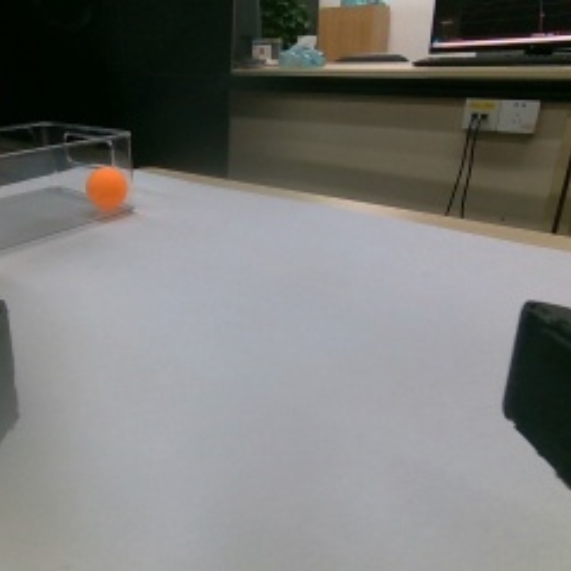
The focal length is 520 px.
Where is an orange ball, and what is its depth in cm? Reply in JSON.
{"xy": [105, 184], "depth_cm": 47.7}
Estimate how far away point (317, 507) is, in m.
0.18
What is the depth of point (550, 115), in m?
1.27
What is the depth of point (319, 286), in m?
0.35
